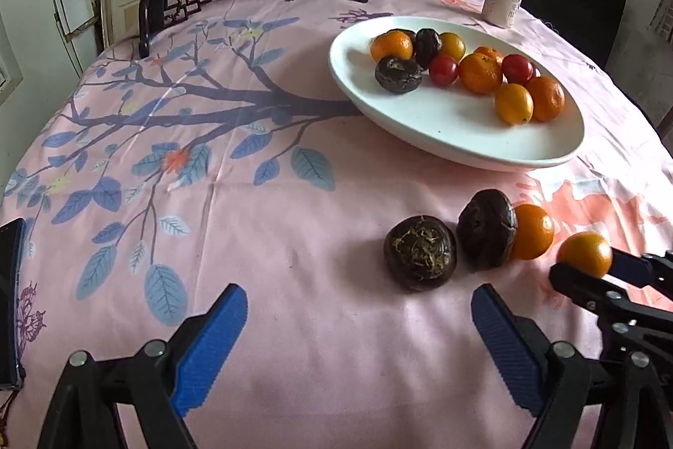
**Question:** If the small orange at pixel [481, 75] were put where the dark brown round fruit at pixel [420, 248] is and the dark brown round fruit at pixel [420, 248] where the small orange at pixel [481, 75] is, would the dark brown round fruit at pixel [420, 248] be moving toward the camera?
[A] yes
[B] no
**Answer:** B

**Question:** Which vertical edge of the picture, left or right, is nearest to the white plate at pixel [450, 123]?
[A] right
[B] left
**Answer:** A

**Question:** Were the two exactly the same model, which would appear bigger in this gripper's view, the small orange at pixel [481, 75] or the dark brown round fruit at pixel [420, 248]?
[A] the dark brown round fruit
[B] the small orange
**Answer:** A

